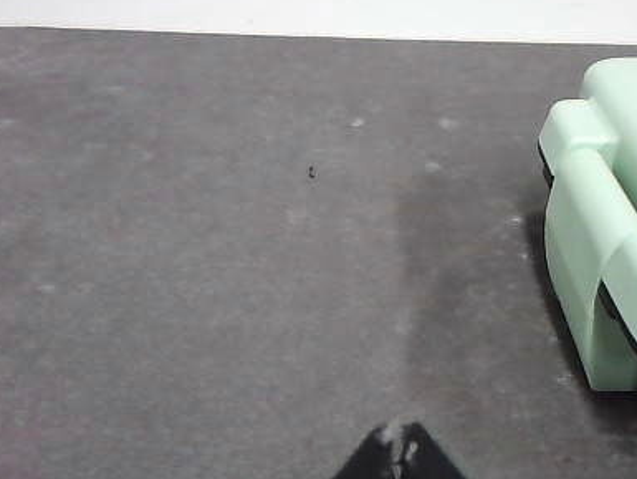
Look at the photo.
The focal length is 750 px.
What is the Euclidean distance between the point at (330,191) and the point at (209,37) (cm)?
31.1 centimetres
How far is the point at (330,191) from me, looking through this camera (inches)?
17.3 inches
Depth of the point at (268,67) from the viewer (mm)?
621 millimetres
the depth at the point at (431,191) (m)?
0.439 metres
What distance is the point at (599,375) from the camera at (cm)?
28.2 centimetres
